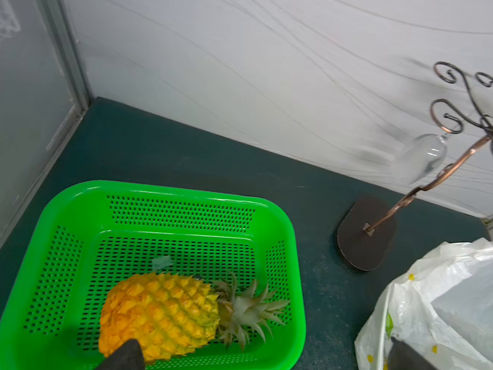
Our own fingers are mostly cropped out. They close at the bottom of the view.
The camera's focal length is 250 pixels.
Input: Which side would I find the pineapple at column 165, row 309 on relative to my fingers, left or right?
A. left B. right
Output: A
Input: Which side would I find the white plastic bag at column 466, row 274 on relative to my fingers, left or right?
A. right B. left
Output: A
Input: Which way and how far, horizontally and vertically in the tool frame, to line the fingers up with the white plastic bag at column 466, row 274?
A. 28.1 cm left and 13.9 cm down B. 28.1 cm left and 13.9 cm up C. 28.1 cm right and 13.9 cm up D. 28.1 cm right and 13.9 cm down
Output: D
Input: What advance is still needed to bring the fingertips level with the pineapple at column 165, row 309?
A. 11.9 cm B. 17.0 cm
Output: B
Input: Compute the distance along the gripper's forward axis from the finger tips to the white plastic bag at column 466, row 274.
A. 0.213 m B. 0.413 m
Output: A
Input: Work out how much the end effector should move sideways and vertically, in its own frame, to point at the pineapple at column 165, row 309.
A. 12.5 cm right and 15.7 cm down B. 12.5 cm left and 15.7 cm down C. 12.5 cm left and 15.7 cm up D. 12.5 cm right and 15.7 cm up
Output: B
